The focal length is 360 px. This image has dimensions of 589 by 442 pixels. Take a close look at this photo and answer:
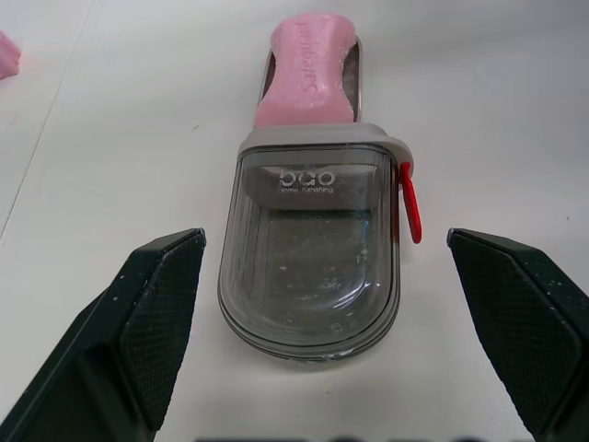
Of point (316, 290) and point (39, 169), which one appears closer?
point (316, 290)

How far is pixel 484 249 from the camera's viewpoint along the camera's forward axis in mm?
84

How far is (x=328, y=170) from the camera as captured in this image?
0.129m

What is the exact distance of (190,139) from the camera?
184mm

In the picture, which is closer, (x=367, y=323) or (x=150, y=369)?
(x=150, y=369)

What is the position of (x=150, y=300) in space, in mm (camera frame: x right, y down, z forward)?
(-27, 15, 66)

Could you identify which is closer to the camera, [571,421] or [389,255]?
[571,421]

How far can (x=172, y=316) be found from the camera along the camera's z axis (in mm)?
76

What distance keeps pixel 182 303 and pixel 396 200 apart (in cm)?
8.0

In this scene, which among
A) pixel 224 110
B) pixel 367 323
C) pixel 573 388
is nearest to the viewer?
pixel 573 388

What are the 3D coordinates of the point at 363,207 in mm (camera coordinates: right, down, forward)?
(23, -5, 124)

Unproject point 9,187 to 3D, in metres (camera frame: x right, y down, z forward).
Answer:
(-0.163, -0.019, 0.204)

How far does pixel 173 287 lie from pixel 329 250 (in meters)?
0.059

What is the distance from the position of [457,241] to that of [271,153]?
0.072 m

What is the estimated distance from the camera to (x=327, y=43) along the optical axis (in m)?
0.174

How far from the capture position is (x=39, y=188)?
197mm

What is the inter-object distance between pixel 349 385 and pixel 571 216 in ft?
0.324

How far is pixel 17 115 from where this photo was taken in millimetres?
239

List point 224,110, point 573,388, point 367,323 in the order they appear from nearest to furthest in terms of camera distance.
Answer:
point 573,388
point 367,323
point 224,110

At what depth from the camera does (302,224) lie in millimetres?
129

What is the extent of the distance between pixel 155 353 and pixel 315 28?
0.167m

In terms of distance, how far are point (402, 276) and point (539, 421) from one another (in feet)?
0.214

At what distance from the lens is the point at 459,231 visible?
0.096 metres
